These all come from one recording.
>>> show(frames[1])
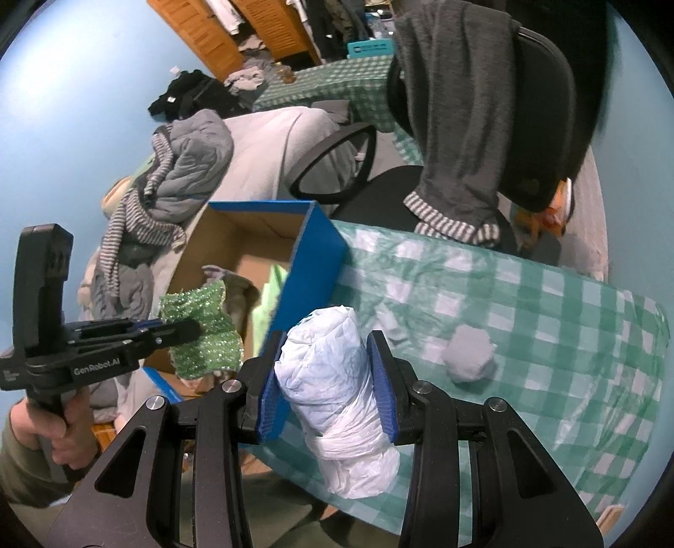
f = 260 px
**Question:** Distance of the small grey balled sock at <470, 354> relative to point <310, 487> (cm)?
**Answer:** approx 27.0 centimetres

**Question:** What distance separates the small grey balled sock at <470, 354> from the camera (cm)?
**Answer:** Close to 23.1 centimetres.

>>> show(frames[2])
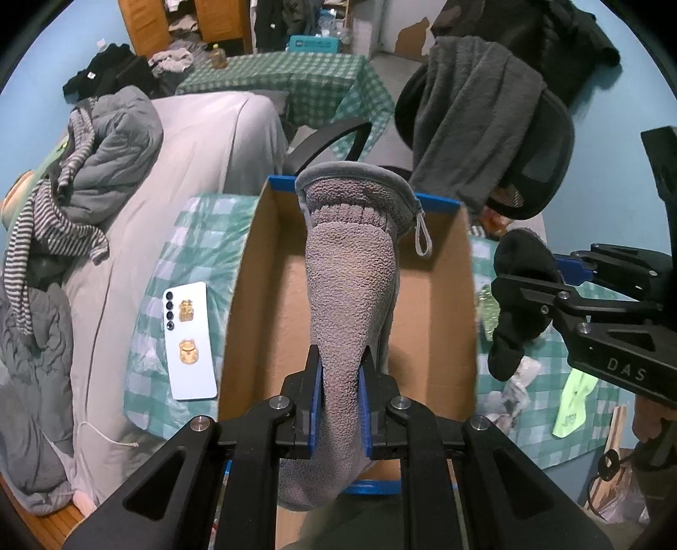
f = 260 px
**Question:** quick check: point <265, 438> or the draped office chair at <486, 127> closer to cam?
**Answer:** Point <265, 438> is closer to the camera.

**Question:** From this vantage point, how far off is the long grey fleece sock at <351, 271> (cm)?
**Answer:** The camera is 11.2 centimetres from the long grey fleece sock at <351, 271>.

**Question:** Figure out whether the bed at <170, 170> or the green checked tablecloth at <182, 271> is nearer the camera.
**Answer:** The green checked tablecloth is the nearer one.

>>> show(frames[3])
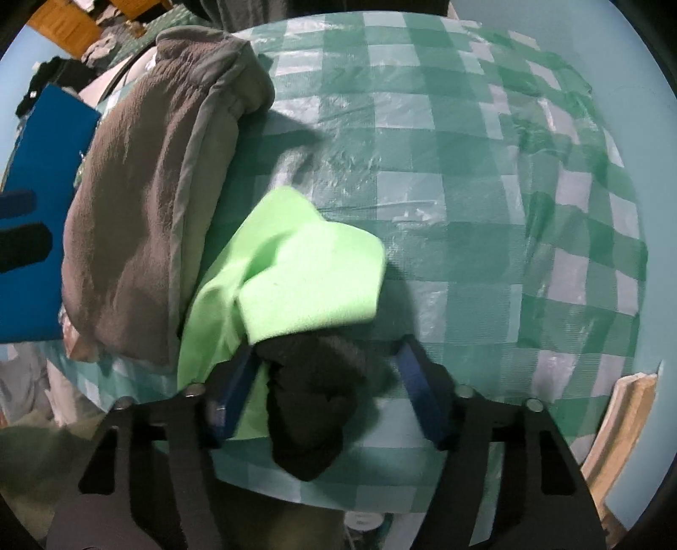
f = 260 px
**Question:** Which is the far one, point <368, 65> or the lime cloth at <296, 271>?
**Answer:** Point <368, 65> is farther.

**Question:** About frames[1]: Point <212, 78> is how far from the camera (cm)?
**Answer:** Maybe 149.2 centimetres.

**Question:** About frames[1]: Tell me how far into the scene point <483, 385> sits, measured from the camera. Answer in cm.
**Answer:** Around 24.0 centimetres.

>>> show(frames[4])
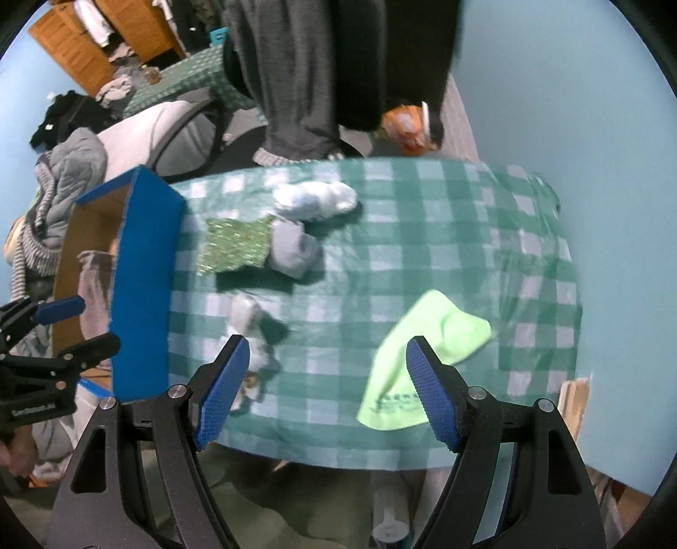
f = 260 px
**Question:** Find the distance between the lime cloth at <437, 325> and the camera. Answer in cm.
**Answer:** About 26.3 centimetres.

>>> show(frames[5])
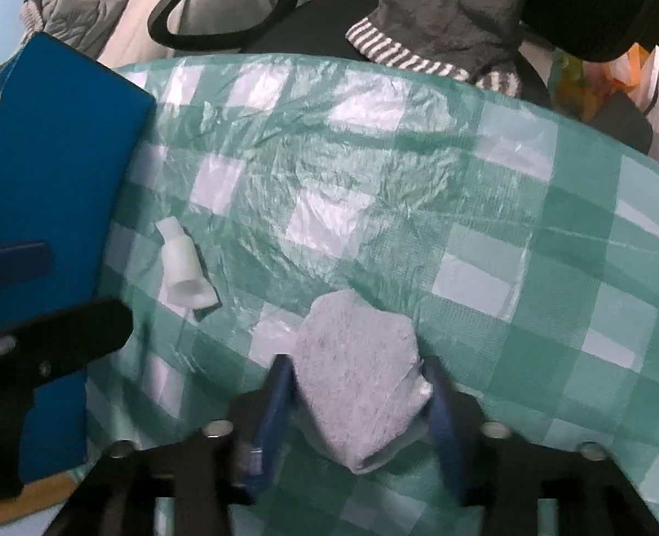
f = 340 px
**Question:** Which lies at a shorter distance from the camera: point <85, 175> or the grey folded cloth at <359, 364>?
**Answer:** the grey folded cloth at <359, 364>

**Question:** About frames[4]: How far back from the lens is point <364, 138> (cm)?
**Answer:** I'd estimate 102.0 centimetres.

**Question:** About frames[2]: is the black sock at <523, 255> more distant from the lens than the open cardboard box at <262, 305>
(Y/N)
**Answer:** N

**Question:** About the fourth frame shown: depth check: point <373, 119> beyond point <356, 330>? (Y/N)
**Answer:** Y

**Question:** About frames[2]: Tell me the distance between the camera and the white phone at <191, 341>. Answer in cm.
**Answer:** 30.6 centimetres, roughly.

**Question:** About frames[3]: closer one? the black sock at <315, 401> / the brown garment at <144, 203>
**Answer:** The black sock, by the look of it.

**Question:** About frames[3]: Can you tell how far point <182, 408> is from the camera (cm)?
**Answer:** The depth is 6.3 centimetres.

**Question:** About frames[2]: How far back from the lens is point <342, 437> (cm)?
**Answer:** 10.2 centimetres, roughly.

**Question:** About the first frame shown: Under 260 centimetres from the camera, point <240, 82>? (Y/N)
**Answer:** Y

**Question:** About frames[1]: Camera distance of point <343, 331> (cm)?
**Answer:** Somewhere near 10.0 centimetres.

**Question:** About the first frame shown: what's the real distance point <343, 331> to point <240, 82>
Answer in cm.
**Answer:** Somewhere around 225.1 centimetres.

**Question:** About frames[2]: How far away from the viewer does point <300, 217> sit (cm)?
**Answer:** Roughly 33.3 centimetres.

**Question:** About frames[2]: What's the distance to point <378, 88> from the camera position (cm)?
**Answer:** 132.9 centimetres.

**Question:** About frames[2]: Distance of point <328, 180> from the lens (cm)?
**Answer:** 12.1 centimetres, roughly.

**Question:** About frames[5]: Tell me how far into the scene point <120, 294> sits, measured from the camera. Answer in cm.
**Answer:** About 19.6 centimetres.

